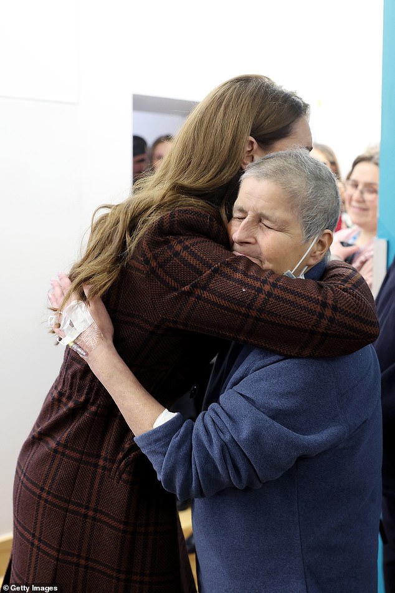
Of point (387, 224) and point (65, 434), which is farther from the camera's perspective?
point (387, 224)

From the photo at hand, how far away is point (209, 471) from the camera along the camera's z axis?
1.07 meters

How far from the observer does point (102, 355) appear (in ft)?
4.01

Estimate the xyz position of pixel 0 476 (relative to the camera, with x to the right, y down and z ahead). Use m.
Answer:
(-1.02, 0.93, 2.92)

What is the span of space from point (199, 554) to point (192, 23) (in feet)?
9.77

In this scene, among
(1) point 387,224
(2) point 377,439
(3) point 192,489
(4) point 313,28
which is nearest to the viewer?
(3) point 192,489

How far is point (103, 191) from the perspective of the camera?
312 cm

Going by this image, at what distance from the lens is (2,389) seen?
290cm

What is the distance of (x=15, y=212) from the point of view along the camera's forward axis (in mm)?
2844

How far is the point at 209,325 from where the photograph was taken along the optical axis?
1108mm

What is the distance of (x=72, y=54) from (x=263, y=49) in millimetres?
1413

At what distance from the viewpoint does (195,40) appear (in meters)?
3.35

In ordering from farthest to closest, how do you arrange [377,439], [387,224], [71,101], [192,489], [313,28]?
[313,28] → [71,101] → [387,224] → [377,439] → [192,489]

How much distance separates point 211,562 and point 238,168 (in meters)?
0.90

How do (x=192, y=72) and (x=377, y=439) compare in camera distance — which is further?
(x=192, y=72)

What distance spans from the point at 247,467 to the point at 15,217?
2169mm

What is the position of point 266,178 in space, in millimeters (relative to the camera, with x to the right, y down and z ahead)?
(144, -247, 1186)

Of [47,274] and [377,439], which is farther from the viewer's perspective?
[47,274]

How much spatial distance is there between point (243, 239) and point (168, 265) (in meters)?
0.18

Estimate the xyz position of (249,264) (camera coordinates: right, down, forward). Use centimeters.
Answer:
(10, -6, 112)

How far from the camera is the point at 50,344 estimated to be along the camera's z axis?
9.82 feet

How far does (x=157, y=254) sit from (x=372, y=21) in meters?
5.05

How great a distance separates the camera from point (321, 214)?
120 centimetres
